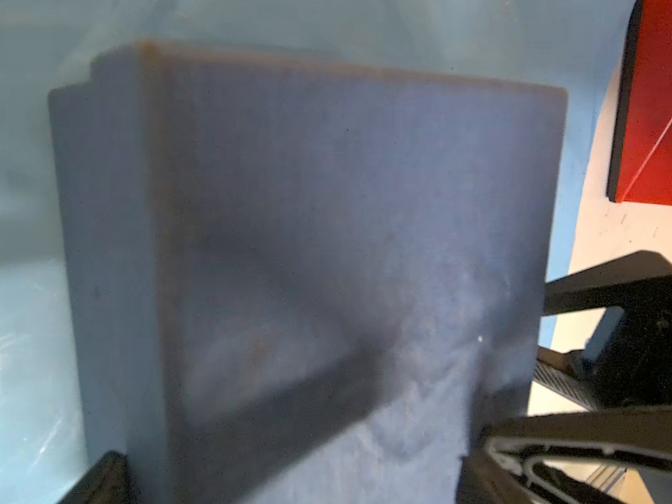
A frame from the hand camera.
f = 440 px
| Tool tip up/down in camera frame to the box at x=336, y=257 | Up. |
| the box sideways correction | Right 0.3 inches. |
| the box range from camera | 3.7 inches. |
